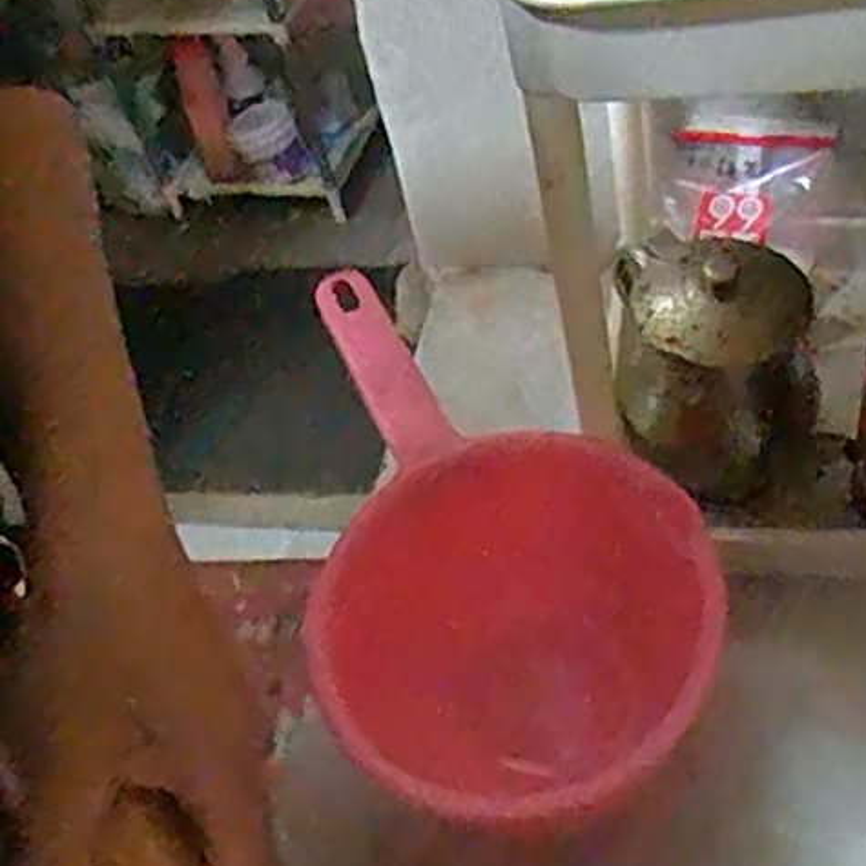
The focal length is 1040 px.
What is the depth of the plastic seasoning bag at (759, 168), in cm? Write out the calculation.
Edge pixels: (664, 176), (824, 176)
Actual size: about 9.2 cm
Size in pixels = 824 - 664 = 160 px
Distance from the camera = focal length * actual size / size in pixels = 1040 * 9.2 / 160 = 59.8 cm
